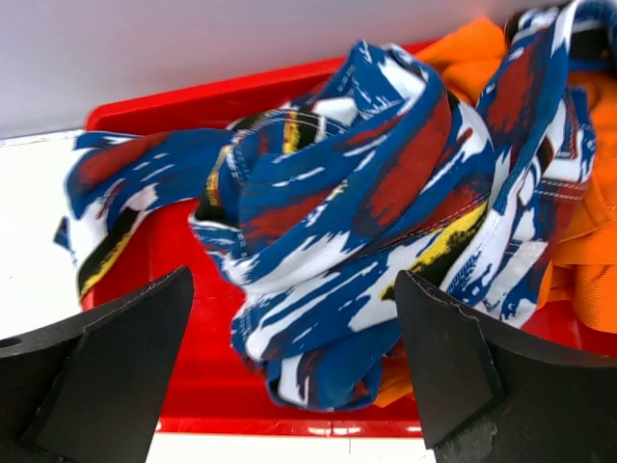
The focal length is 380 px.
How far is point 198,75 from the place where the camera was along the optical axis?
35.6 centimetres

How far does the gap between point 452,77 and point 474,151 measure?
12.0 centimetres

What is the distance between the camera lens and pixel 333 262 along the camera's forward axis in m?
0.198

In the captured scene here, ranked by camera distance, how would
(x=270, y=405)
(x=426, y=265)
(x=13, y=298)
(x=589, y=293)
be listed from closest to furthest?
1. (x=426, y=265)
2. (x=589, y=293)
3. (x=270, y=405)
4. (x=13, y=298)

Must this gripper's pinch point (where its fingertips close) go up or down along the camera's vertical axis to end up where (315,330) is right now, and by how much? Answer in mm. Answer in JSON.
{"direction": "down", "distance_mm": 35}

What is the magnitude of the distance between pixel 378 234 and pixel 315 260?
0.115 ft

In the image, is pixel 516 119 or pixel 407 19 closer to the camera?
pixel 516 119

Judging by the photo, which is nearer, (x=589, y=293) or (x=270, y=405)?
(x=589, y=293)

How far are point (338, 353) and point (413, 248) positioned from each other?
2.83 inches

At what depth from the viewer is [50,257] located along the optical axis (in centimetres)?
44.4

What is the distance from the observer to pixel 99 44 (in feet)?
1.009

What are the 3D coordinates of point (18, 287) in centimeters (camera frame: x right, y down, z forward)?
(-34.9, 6.1, 44.8)

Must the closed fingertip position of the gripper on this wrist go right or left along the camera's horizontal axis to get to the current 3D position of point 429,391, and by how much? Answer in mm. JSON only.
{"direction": "right", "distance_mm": 42}

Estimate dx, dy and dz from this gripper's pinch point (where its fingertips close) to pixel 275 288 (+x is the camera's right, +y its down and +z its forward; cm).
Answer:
(-1.3, 1.3, 6.5)

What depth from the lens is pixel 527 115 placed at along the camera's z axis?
0.697ft

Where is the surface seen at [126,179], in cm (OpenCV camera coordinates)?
(-17.2, -5.4, 35.5)

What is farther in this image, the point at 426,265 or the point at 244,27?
the point at 244,27

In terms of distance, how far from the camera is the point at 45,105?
401 mm

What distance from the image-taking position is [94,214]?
333mm

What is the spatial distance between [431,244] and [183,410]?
0.252m

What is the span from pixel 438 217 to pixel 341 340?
0.281 ft

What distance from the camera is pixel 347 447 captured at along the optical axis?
341mm

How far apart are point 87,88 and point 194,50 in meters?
0.132

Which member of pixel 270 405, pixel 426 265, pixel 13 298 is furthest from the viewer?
pixel 13 298

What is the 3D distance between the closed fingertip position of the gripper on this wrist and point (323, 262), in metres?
0.051

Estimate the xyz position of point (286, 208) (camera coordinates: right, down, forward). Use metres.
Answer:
(-0.012, -0.015, 0.200)

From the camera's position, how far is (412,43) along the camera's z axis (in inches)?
12.14
